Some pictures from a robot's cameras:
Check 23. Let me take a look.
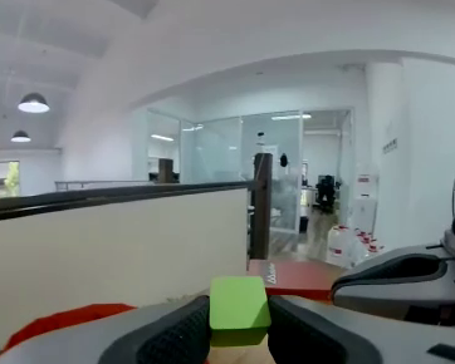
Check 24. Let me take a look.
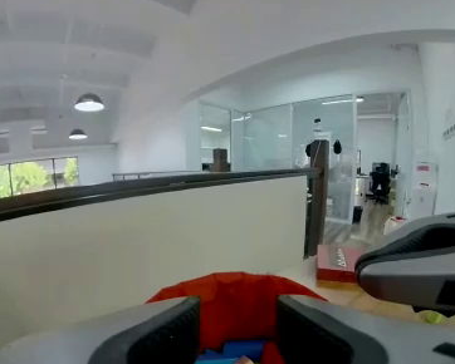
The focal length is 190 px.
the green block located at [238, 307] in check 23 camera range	0.10 metres.
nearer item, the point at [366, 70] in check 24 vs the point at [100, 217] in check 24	The point at [100, 217] in check 24.
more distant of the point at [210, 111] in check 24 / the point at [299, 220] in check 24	The point at [210, 111] in check 24.
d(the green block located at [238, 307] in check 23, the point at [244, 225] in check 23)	1.09 metres.
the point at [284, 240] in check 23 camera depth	3.11 metres.
